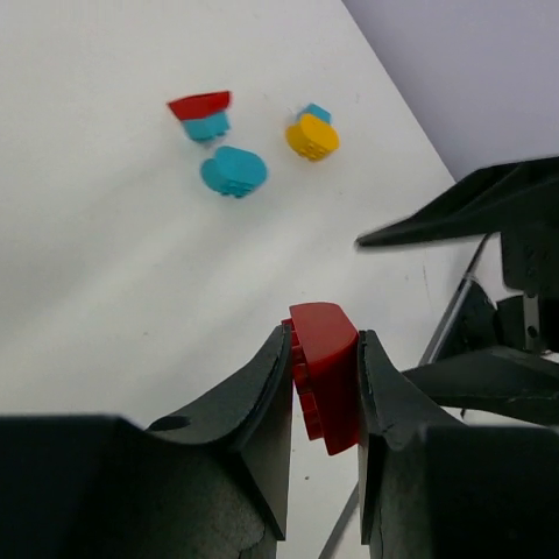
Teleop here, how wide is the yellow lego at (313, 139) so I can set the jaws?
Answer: 5.4 cm
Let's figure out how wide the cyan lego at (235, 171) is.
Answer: 5.3 cm
